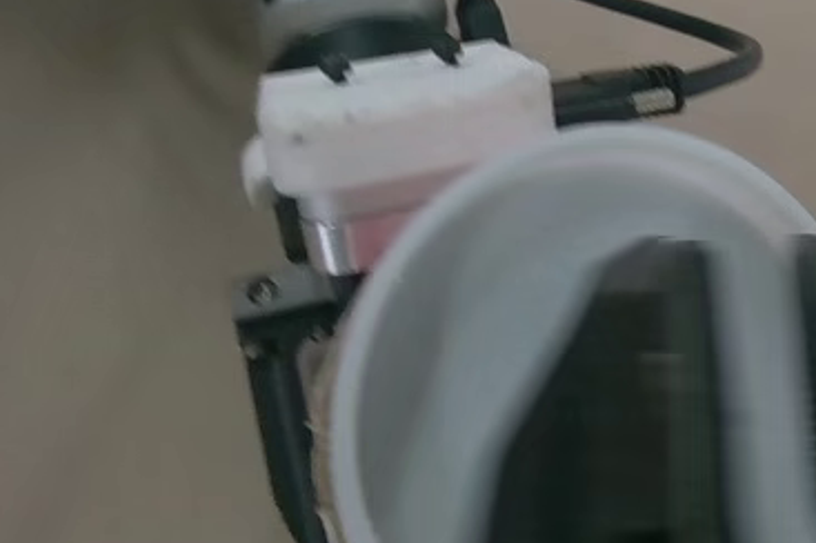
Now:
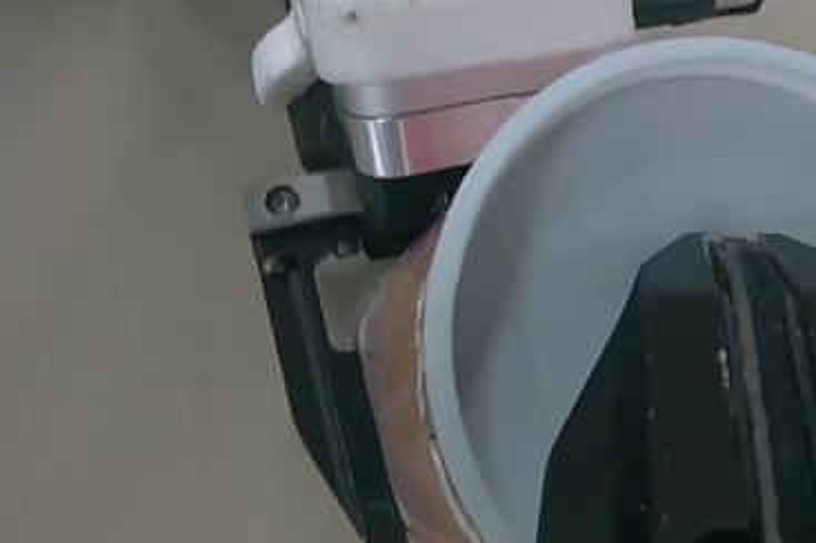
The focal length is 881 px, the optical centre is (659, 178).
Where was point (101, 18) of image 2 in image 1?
[116, 132]
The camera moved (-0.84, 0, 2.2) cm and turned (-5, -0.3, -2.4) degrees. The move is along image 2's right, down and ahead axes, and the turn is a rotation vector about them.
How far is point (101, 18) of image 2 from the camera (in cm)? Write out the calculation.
In image 1: (116, 132)
Lens distortion: small
Corrected for the turn = (116, 132) rotated by (5, 0.3, 2.4) degrees = (121, 32)
Disparity in x = 121 - 101 = 20 px
Pixels from centre = 121 - 659 = -538 px
Depth = (focal length * move right - pixels from centre * move ahead) / disparity = (881 * (-0.84) - (-538) * 2.2) / 20 = (-740.04 - (-1183.6)) / 20 = 443.56 / 20 = 22.2 cm
